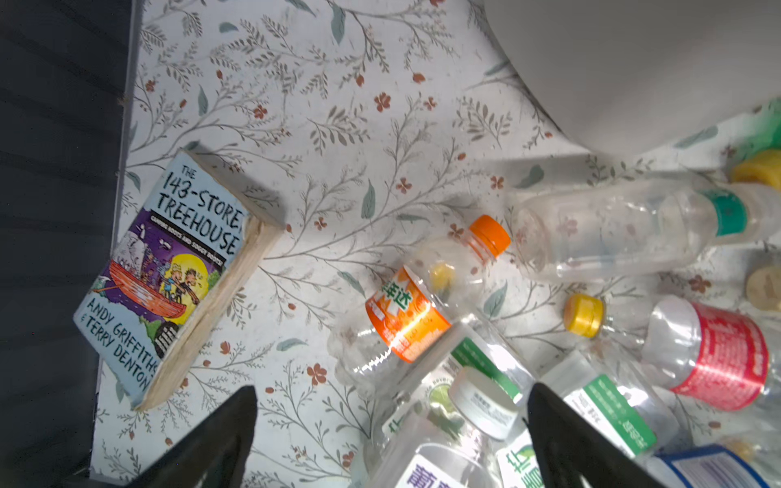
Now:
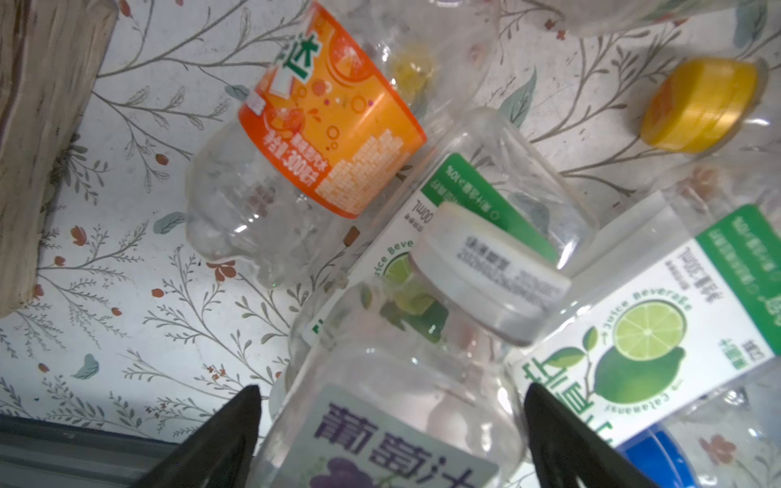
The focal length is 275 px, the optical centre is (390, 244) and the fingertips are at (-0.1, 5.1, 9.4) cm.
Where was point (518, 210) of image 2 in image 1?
[497, 366]
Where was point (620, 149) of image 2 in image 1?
[555, 325]
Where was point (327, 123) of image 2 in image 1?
[412, 327]
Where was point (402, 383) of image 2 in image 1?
[448, 458]
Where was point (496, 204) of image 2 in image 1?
[487, 363]
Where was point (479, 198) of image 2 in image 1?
[479, 359]
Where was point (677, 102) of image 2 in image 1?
[572, 314]
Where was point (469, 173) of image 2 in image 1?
[474, 347]
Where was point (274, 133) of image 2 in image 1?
[388, 329]
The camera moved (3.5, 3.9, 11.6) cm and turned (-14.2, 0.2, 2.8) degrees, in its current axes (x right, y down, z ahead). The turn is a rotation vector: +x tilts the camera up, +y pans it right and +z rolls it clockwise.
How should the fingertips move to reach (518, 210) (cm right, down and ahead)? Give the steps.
Same point in image 1: (497, 366)
Lens distortion: small, but non-square pixels can throw off triangulation
Depth by eye ≈ 9.7 cm
Right of the camera = (x - centre x) · depth / focal length = (518 - 390) · 9.7 / 275 = 4.5 cm
Down from the camera = (y - centre y) · depth / focal length = (210 - 244) · 9.7 / 275 = -1.2 cm
Offset = (right, down, depth) - fingertips = (4.5, -1.2, 9.7) - (-0.1, 5.1, 9.4) = (4.6, -6.3, 0.3) cm
Between the fingers? no
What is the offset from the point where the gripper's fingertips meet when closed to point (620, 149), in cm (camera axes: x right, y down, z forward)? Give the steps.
Same point in image 1: (555, 325)
Lens distortion: small, but non-square pixels can throw off triangulation
Depth by eye ≈ 12.5 cm
Right of the camera ≈ 10.5 cm
Down from the camera ≈ -4.0 cm
Offset = (right, down, depth) - fingertips = (10.5, -4.0, 12.5) - (-0.1, 5.1, 9.4) = (10.6, -9.1, 3.1) cm
Between the fingers? no
